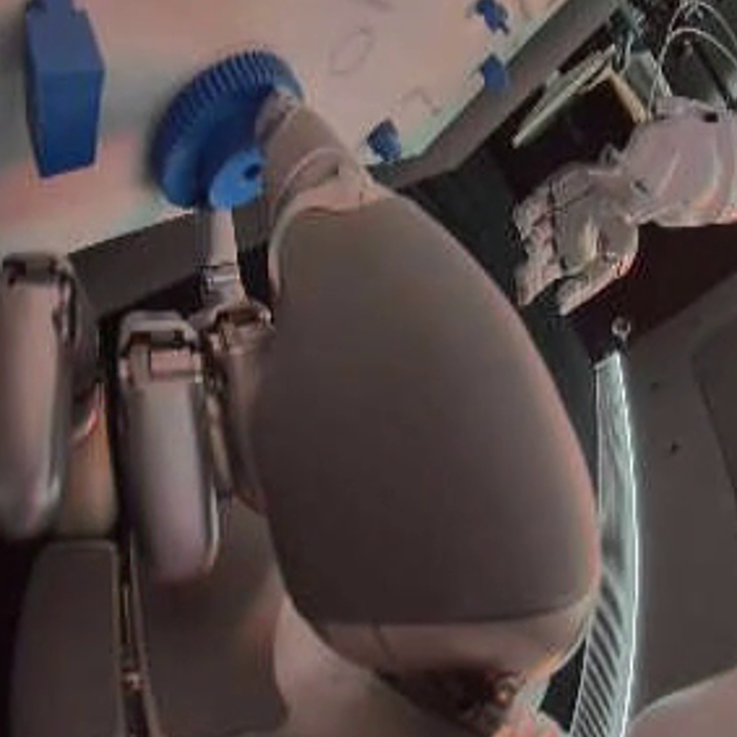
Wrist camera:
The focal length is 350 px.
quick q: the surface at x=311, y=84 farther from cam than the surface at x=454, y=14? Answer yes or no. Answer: no
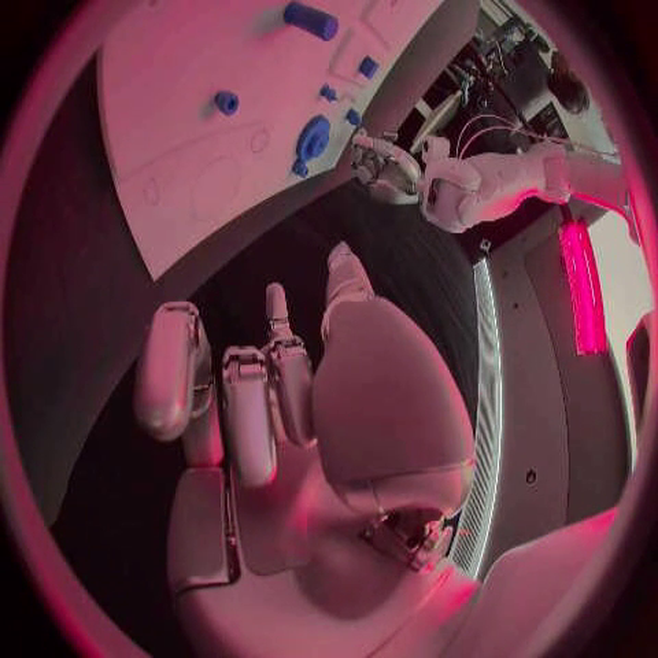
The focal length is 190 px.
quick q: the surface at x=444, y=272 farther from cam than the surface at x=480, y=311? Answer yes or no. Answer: no
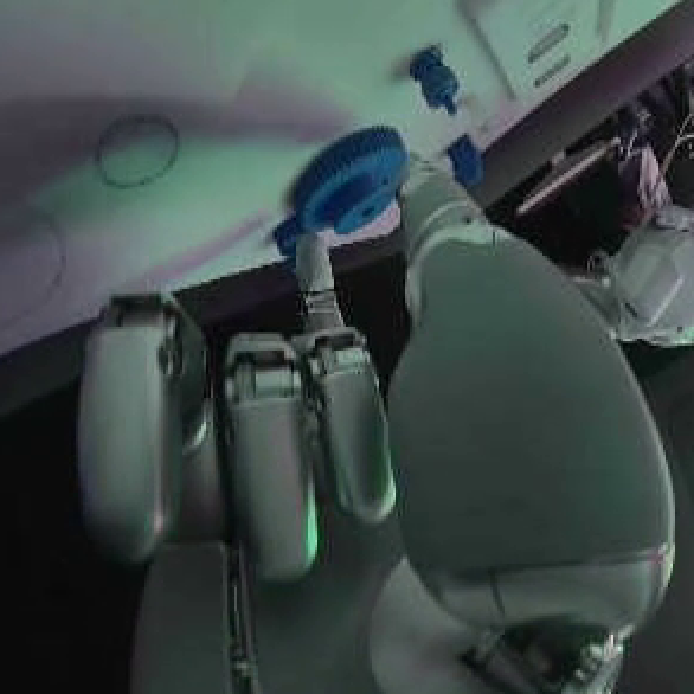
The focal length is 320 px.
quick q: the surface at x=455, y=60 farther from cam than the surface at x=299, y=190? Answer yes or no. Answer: no
